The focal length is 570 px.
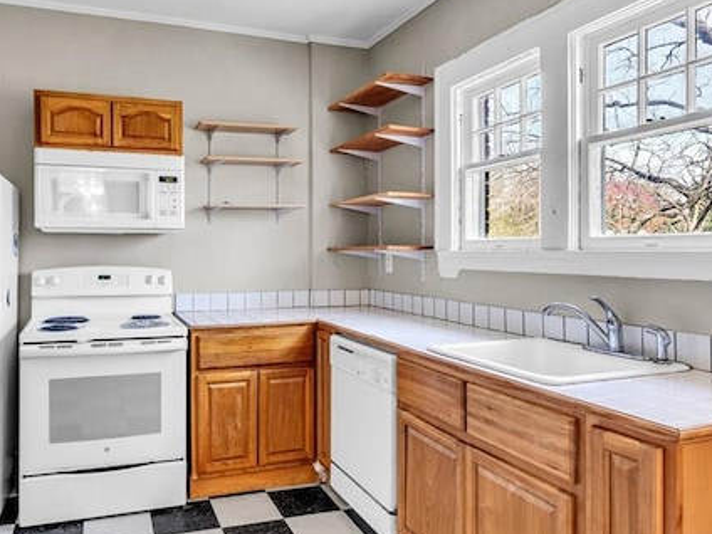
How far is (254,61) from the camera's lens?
346cm

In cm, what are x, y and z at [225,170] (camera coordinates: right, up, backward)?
(-80, 59, -339)

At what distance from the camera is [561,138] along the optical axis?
229 centimetres

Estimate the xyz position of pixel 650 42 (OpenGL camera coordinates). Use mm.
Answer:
(988, 762, -2036)

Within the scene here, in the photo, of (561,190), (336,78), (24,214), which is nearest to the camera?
(561,190)

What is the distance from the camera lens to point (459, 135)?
292 centimetres

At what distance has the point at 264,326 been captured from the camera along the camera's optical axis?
2.85 m

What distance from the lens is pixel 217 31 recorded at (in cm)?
336

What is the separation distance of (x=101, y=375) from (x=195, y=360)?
442 millimetres

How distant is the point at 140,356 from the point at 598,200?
2058 millimetres

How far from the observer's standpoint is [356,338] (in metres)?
2.58

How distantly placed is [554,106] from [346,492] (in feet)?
6.15

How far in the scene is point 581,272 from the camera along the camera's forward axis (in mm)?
2197

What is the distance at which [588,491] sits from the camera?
1.43 meters

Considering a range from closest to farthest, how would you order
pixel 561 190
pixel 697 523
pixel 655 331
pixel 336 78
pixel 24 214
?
pixel 697 523
pixel 655 331
pixel 561 190
pixel 24 214
pixel 336 78

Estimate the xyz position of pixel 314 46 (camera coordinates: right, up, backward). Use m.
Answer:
(-0.27, 1.41, -3.59)

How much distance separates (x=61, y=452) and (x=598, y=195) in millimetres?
2493

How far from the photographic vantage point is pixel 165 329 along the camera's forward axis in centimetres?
266

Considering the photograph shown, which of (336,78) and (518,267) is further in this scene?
(336,78)

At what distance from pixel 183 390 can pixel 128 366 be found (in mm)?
289

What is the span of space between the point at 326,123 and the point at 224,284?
122 centimetres

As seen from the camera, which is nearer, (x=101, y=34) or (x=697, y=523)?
(x=697, y=523)

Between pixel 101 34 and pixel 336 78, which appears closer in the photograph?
pixel 101 34
